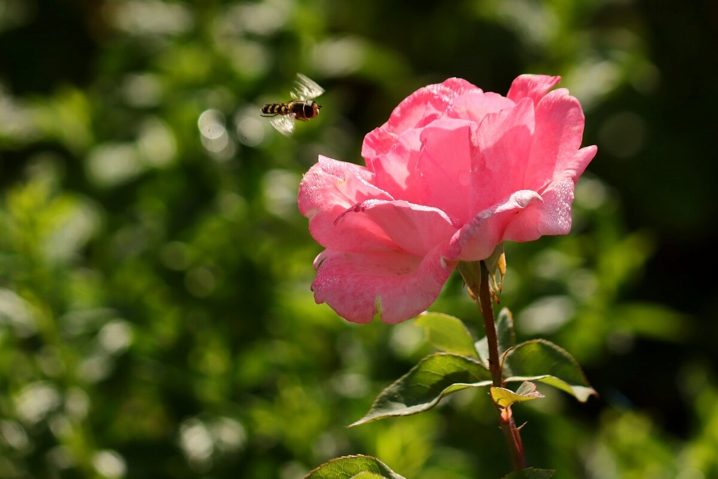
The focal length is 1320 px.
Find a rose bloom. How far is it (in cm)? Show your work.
Position in the image: (443, 193)
Edge pixels: (312, 285), (578, 105)
Apparent size = sqrt((578 - 312)^2 + (285 - 105)^2) = 321 px
Physical size: about 8.6 cm
Distance from the camera = focal length * physical size / apparent size = 1320 * 8.6 / 321 = 35.4 cm
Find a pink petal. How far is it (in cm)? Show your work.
Position in the image: (379, 283)
Edge pixels: (312, 284), (445, 281)
Apparent size = sqrt((445 - 312)^2 + (284 - 281)^2) = 133 px
Physical size: about 3.5 cm
Distance from the camera = focal length * physical size / apparent size = 1320 * 3.5 / 133 = 34.7 cm
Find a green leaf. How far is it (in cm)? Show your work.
Position in the image: (428, 385)
Edge pixels: (349, 426), (480, 363)
Apparent size = sqrt((480 - 349)^2 + (426 - 363)^2) = 145 px
Physical size: about 3.9 cm
Distance from the camera = focal length * physical size / apparent size = 1320 * 3.9 / 145 = 35.5 cm
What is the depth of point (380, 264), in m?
0.36
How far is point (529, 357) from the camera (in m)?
0.37
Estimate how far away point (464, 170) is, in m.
0.36
